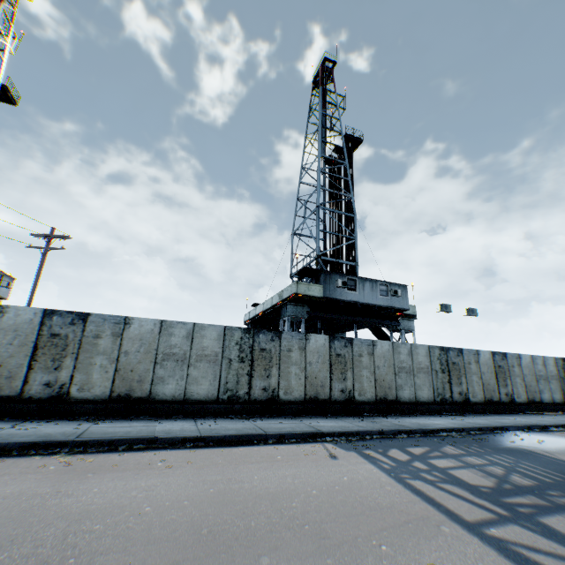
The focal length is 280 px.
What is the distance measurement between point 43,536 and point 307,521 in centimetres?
323

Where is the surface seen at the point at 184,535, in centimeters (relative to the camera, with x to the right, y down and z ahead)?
(-120, 311, 347)

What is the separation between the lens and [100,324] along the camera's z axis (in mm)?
10078

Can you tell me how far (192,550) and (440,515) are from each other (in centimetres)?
362

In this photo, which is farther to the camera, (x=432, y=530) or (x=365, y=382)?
(x=365, y=382)

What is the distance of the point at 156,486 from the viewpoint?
4809mm

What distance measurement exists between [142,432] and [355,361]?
924 cm

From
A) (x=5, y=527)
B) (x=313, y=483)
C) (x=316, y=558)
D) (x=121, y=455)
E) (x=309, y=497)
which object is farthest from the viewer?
(x=121, y=455)

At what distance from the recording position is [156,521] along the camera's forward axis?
375cm

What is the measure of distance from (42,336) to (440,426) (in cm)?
1453

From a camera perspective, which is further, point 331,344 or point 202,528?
point 331,344

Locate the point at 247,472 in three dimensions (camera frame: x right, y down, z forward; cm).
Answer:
(-70, 381, 565)

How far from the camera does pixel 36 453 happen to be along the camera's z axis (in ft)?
20.4

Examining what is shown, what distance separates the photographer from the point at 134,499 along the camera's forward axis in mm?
4332

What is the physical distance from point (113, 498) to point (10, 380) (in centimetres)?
743

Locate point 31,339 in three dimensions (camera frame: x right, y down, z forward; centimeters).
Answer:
(-824, 187, 927)

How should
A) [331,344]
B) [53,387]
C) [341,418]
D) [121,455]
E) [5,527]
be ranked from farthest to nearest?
[331,344]
[341,418]
[53,387]
[121,455]
[5,527]

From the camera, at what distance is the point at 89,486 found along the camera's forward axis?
4.69 meters

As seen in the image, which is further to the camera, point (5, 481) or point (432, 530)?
point (5, 481)

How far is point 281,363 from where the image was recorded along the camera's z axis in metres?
12.1

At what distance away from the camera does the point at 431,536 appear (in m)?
3.70

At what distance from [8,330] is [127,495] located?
26.7 ft

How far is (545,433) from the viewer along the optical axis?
1142 cm
